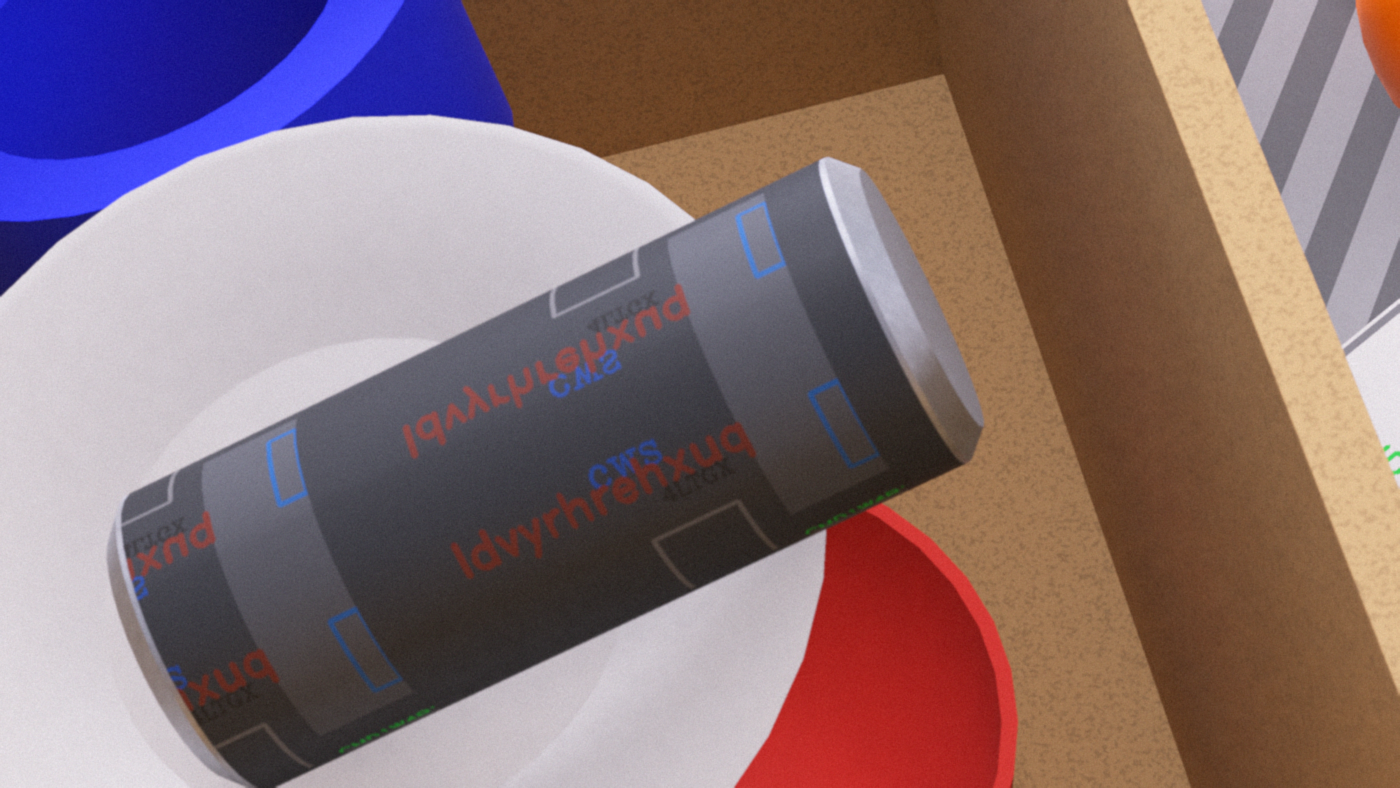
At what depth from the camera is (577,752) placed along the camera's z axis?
0.700 m

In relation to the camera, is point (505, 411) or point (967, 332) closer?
point (505, 411)

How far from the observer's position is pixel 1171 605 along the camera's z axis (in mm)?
802

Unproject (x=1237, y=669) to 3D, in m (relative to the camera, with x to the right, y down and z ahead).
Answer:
(0.092, 0.047, 0.737)

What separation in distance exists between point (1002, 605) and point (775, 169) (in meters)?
0.132

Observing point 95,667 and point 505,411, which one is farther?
point 95,667

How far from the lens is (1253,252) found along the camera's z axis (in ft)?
2.103

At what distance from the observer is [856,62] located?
95.8 cm

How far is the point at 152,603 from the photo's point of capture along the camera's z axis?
0.669m

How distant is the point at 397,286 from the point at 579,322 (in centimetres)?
8.6

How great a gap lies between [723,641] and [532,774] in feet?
0.126

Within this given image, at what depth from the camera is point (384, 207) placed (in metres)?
0.743

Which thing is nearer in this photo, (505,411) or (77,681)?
(505,411)

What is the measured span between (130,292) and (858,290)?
0.154 metres

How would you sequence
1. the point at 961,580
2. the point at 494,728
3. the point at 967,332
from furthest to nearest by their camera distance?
the point at 967,332 → the point at 961,580 → the point at 494,728

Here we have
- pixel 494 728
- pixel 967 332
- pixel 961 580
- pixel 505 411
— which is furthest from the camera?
pixel 967 332

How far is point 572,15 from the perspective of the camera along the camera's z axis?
0.928 m

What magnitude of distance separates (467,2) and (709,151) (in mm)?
73

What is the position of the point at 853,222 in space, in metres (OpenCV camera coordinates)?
(0.023, -0.026, 0.655)

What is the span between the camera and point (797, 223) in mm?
658

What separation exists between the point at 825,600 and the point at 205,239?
161 millimetres

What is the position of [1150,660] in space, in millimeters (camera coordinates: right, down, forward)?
(90, 53, 855)

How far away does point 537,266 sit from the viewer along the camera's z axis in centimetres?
73.5
